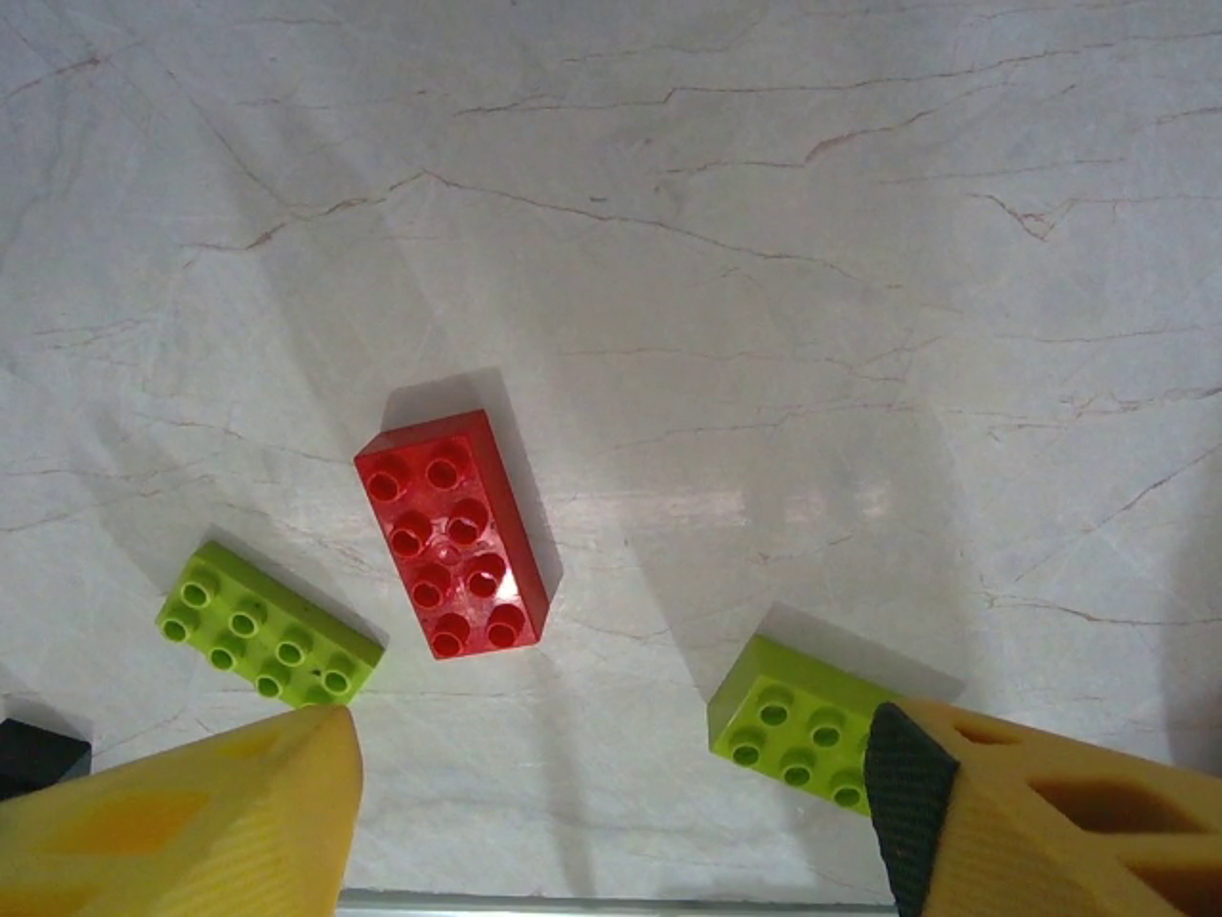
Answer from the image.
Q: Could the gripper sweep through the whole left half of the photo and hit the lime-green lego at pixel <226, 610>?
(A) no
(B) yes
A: B
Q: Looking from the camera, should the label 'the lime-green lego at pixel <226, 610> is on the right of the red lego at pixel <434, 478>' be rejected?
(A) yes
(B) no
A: A
